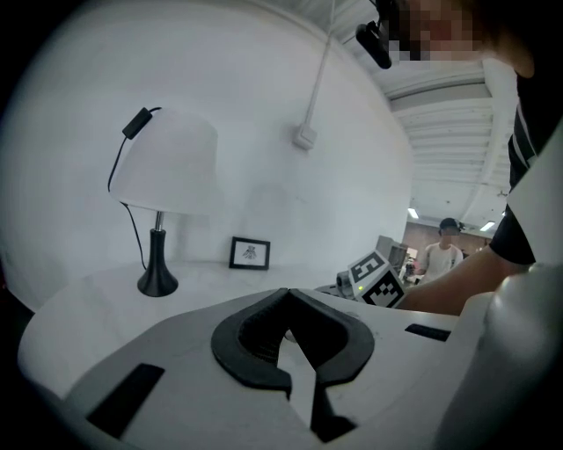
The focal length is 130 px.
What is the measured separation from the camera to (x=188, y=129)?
16.4 centimetres

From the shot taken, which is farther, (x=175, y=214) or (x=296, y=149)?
(x=296, y=149)

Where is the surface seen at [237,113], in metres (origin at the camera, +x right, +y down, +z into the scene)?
(-0.172, -0.403, 0.393)

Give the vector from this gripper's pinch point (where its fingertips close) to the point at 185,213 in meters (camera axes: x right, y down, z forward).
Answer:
(-0.158, -0.069, 0.064)

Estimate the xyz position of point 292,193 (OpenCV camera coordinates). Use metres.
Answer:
(0.032, -0.126, 0.556)

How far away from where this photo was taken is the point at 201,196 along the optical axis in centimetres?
20.3

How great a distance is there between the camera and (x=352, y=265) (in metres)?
0.217

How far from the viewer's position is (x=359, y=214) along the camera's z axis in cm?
82.5

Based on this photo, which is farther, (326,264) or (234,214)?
(326,264)

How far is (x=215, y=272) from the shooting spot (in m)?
0.383

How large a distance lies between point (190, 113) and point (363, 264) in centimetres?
38.6

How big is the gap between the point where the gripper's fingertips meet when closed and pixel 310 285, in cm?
40.6

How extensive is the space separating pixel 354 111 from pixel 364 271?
1017 mm

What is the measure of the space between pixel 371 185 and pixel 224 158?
0.949 m

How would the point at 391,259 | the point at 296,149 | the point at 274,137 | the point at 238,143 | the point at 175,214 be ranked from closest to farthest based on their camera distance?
the point at 175,214 → the point at 238,143 → the point at 274,137 → the point at 296,149 → the point at 391,259

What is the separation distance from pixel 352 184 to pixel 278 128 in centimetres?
52.8

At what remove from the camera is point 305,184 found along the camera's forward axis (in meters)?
0.580

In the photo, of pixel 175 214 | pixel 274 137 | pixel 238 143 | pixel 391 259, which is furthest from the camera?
pixel 391 259

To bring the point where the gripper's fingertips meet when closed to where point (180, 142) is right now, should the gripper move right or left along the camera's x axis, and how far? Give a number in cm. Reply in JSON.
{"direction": "left", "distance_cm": 17.1}

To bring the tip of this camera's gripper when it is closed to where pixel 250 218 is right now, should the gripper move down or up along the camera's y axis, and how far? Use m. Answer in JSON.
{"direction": "up", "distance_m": 0.073}

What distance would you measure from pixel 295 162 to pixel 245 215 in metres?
0.304

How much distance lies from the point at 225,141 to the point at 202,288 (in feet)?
1.522

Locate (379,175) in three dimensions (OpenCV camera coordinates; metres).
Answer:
(0.754, -0.386, 0.904)

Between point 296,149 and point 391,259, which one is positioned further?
point 391,259

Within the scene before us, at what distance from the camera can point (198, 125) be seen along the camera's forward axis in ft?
0.576

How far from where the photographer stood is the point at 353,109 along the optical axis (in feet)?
2.187

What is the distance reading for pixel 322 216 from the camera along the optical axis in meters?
0.660
